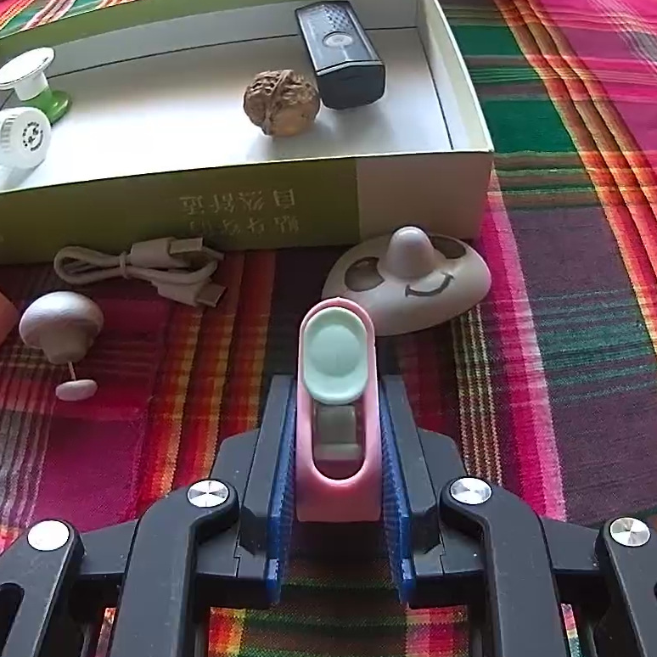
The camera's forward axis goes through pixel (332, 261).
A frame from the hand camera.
Query: How is the pink clip-like gadget positioned relative to the camera? Give its x, y, z in metres, where the axes are x right, y down, z forward.
Result: [0.001, 0.018, 0.114]
